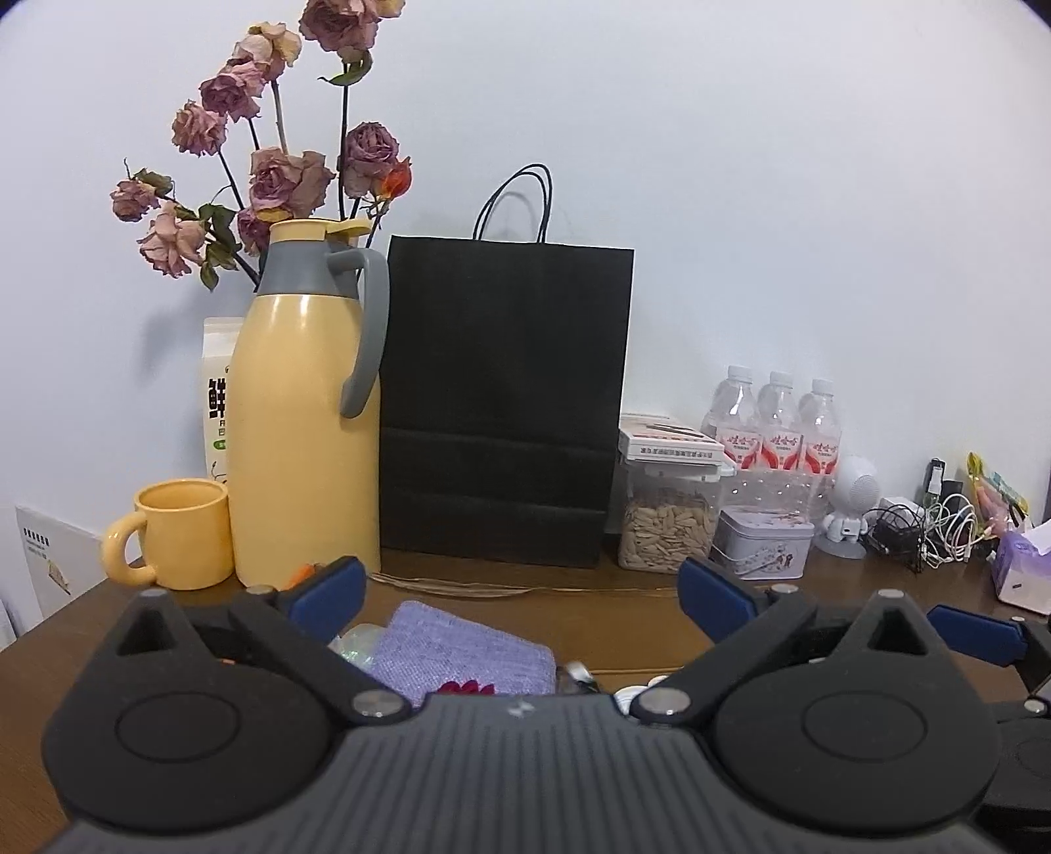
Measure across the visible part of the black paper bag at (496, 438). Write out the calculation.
True size: about 32.1 cm
Opposite edges: (488, 557), (511, 243)
Apparent size = sqrt((511 - 488)^2 + (557 - 243)^2) = 315 px
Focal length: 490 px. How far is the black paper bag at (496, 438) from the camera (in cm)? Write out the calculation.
Depth = focal length * true size / apparent size = 490 * 32.1 / 315 = 49.9 cm
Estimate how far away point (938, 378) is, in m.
0.57
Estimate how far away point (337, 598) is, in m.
0.12
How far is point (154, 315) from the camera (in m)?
0.58
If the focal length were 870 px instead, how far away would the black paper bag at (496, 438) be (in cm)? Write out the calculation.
Depth = focal length * true size / apparent size = 870 * 32.1 / 315 = 88.7 cm
